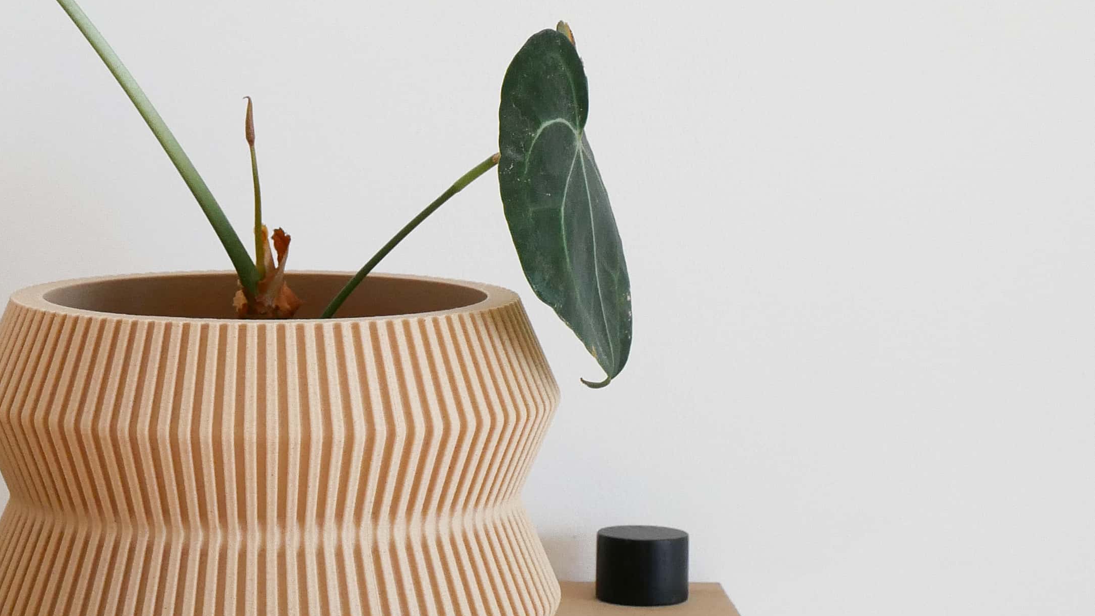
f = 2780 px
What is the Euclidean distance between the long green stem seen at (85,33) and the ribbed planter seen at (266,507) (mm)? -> about 172 mm
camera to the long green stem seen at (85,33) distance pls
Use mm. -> about 953 mm
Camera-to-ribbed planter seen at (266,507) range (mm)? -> about 917 mm
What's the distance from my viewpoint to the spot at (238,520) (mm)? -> about 919 mm
